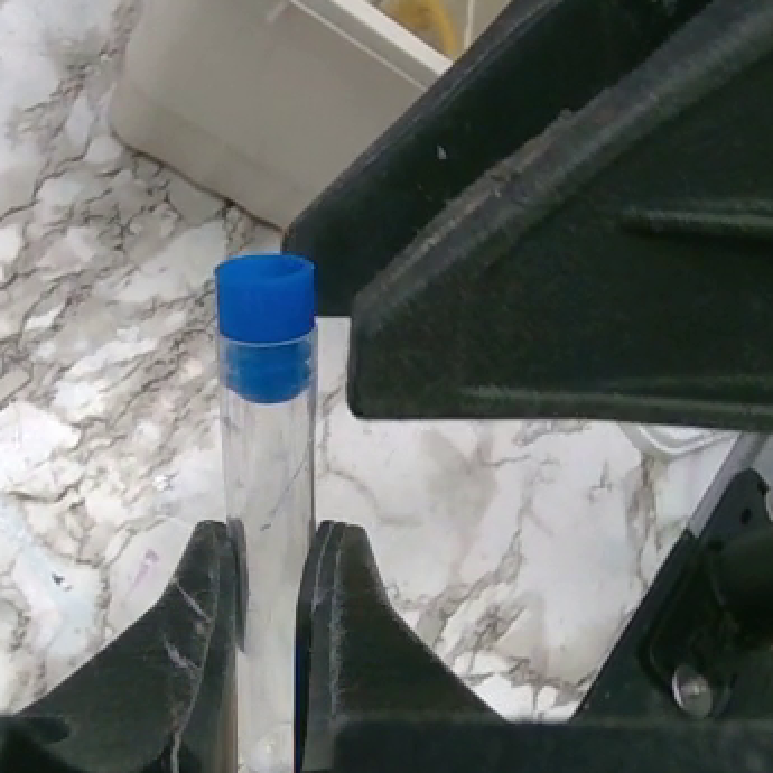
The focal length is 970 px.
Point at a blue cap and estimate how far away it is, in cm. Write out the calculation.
Position in the image: (265, 283)
Edge pixels: (265, 256), (265, 402)
Size in the image = 402 - 256 = 146 px
Real size ≈ 1.8 cm
Distance from the camera = focal length · real size / size in the image = 970 · 1.8 / 146 = 12.0 cm
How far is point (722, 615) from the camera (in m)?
0.564
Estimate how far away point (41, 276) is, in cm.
40.7
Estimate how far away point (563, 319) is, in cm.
11.0
